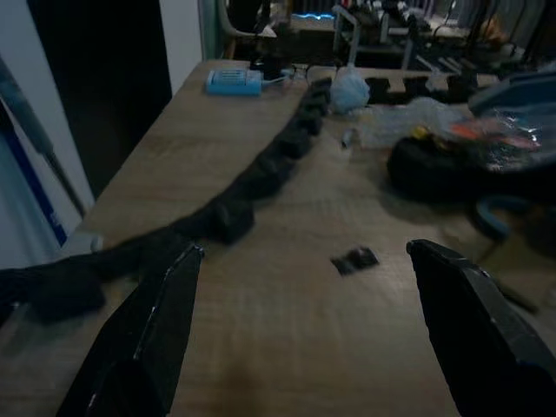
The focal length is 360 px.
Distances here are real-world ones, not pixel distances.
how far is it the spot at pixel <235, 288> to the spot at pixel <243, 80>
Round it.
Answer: Best guess: 38 centimetres.
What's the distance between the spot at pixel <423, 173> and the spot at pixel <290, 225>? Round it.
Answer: Around 13 centimetres.
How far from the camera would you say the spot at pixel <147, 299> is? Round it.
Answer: Roughly 8 centimetres.
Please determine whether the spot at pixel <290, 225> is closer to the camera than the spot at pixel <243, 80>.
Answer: Yes
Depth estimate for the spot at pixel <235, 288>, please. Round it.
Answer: 22 centimetres.
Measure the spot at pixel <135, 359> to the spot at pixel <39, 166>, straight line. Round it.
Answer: Straight line: 82 centimetres.
